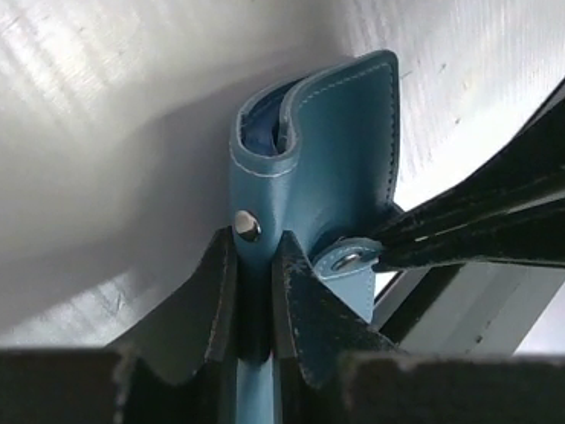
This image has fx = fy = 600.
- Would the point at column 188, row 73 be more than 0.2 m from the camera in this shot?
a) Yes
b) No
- b
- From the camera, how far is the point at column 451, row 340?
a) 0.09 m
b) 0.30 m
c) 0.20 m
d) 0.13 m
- b
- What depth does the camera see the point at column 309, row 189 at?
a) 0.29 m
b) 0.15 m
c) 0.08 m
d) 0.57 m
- b
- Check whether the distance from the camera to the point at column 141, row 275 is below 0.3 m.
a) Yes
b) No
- a
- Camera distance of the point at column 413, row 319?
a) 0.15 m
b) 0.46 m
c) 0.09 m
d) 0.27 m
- d
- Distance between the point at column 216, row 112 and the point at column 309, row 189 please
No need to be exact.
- 0.03 m
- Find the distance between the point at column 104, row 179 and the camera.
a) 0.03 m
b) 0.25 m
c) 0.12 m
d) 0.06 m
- c
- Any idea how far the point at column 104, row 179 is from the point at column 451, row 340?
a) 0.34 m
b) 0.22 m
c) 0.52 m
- b
